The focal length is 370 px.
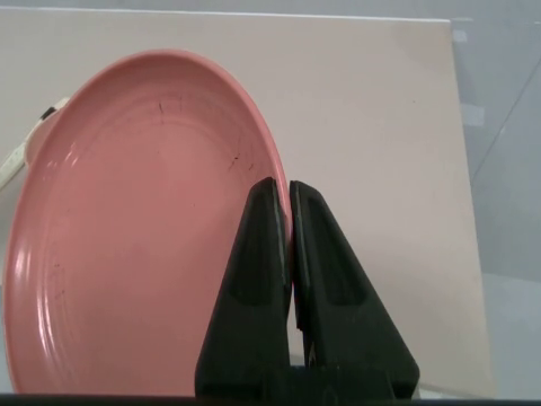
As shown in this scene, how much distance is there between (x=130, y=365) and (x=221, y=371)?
0.108m

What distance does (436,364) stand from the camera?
0.315 m

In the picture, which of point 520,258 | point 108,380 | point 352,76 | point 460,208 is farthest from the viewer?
point 520,258

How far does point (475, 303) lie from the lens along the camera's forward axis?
1.140 ft

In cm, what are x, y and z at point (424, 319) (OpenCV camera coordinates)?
(13.8, 10.6, 33.6)

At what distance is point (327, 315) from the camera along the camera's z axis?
7.7 centimetres

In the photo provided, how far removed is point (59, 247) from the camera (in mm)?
184

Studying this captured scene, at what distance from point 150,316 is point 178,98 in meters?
0.094

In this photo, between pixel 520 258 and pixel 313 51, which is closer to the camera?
pixel 313 51

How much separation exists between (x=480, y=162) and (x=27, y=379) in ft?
3.016

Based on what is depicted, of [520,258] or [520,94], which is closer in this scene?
[520,94]

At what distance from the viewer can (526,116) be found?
0.735 meters

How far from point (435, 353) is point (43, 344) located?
11.72 inches

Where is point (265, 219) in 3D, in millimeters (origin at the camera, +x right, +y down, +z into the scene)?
(-2, 4, 99)

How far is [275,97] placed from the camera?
0.565 metres

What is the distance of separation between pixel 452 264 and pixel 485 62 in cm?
48.3

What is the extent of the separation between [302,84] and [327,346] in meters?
0.554

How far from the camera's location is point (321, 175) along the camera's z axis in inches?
17.99

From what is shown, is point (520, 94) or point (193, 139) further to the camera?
point (520, 94)

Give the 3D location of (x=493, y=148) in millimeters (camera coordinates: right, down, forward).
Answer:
(481, -119, 810)

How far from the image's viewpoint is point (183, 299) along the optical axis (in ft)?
0.484

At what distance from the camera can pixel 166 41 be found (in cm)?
67.4

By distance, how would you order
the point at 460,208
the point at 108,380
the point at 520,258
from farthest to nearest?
the point at 520,258 → the point at 460,208 → the point at 108,380
